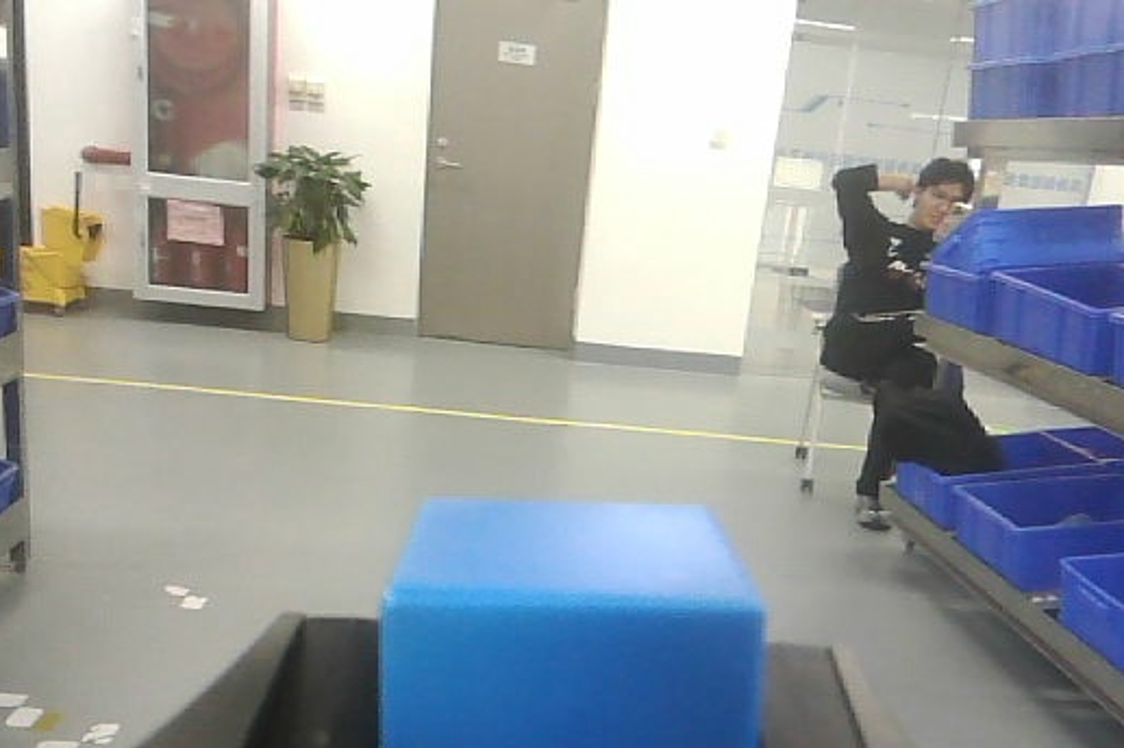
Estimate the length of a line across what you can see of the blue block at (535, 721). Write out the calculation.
Actual size ~ 3.2 cm
Edges: (381, 717), (759, 728)
Size in pixels = sqrt((759 - 381)**2 + (728 - 717)**2) = 378 px
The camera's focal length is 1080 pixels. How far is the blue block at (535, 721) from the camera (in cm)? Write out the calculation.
Distance = focal length * actual size / size in pixels = 1080 * 3.2 / 378 = 9.1 cm
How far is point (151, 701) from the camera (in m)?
2.08
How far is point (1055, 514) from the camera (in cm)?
278.6
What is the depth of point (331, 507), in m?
3.23
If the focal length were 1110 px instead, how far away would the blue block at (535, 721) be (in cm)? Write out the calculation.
Distance = focal length * actual size / size in pixels = 1110 * 3.2 / 378 = 9.4 cm
